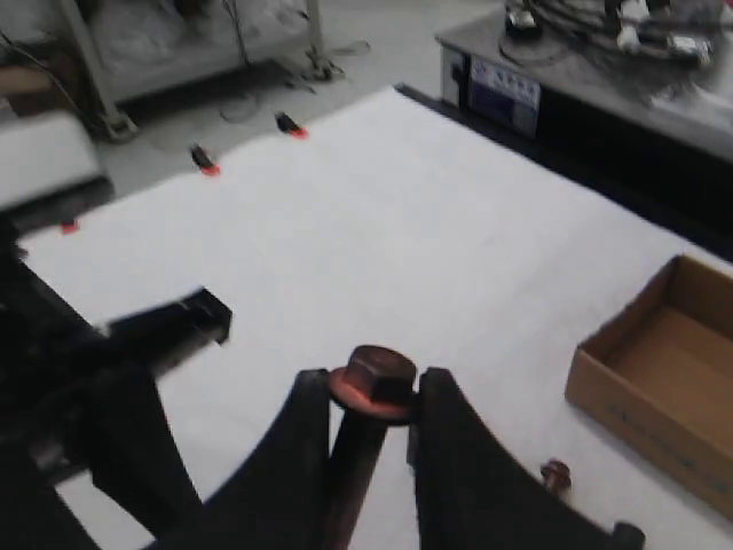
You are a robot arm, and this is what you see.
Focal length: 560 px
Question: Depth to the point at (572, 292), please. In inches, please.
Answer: Around 20.0 inches.

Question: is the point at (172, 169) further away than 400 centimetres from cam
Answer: No

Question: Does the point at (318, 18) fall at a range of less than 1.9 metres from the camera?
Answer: No

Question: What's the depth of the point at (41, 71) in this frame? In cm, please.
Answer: Looks like 221.0 centimetres.

